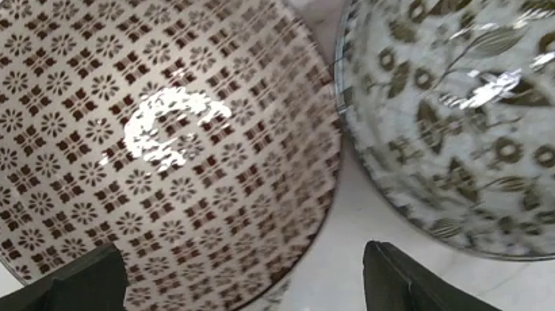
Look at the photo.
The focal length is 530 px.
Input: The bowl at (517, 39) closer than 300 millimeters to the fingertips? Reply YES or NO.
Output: YES
